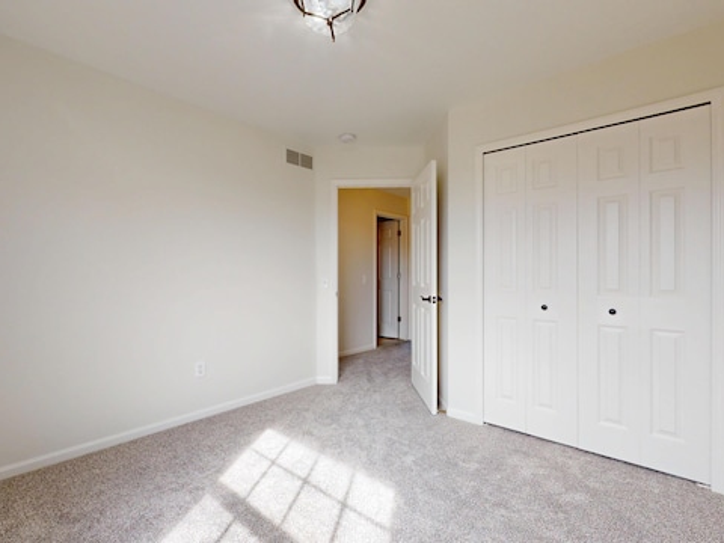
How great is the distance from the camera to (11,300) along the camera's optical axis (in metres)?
1.86

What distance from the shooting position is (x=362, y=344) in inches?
206

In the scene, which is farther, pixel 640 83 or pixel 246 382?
pixel 246 382

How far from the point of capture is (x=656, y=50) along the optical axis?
2.16 metres

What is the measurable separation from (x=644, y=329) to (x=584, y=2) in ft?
5.69

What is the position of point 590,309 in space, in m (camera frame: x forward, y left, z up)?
(2.40, -1.39, -0.24)

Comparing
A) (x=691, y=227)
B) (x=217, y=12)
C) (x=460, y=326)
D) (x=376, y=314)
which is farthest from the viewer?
(x=376, y=314)

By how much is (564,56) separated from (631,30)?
31cm

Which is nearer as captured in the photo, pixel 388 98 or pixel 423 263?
pixel 388 98

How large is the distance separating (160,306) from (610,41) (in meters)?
3.21

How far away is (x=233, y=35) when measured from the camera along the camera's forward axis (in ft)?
6.28

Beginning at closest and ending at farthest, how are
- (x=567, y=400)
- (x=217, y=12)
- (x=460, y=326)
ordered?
1. (x=217, y=12)
2. (x=567, y=400)
3. (x=460, y=326)

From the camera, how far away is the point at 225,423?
2.68m

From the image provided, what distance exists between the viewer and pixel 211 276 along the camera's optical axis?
113 inches

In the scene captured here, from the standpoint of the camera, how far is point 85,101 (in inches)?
84.8

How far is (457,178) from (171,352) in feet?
8.25

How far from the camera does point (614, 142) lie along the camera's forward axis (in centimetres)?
231

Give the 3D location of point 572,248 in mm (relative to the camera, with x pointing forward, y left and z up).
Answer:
(2451, -1316, 148)

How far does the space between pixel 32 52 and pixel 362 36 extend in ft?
6.10

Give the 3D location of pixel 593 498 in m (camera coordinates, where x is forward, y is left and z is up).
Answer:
(1.91, -1.13, -1.12)

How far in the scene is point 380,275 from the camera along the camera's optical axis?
621 cm

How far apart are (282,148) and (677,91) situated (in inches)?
109

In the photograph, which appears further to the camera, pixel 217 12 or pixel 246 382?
pixel 246 382
